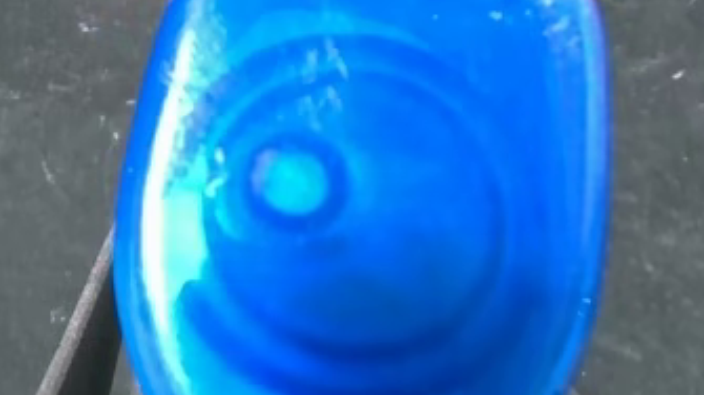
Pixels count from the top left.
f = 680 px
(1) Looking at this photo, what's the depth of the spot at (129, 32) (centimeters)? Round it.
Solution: 21 cm
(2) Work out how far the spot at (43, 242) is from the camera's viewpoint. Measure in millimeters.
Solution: 195 mm
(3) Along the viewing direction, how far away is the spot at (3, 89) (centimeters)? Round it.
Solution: 20 cm
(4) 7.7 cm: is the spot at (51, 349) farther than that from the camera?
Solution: yes
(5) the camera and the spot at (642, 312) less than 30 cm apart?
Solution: yes
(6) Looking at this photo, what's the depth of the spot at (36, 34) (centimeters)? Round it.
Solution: 20 cm
